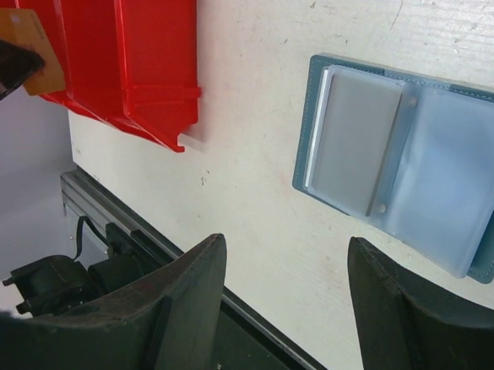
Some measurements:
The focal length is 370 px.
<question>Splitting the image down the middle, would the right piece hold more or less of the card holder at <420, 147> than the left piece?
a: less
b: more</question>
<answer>b: more</answer>
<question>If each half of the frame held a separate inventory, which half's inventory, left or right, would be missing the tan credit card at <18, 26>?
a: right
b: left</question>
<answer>a: right</answer>
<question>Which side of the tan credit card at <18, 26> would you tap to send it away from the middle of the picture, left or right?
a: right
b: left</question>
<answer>a: right</answer>
